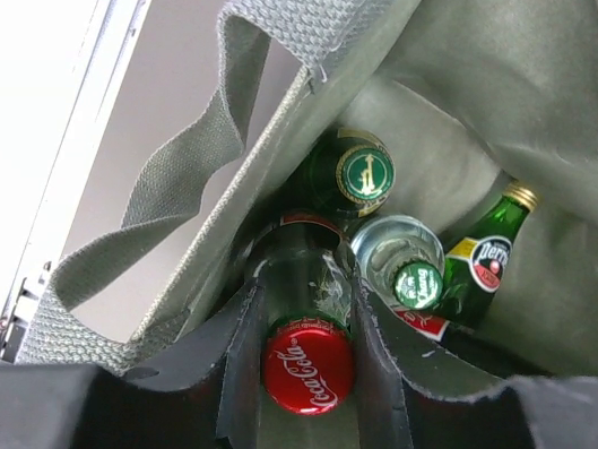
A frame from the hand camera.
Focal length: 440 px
Q1. Where in the image do you see a Coca-Cola bottle, and how far from the camera (in millimetres)?
A1. column 309, row 363, 122 millimetres

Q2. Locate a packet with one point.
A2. Not found

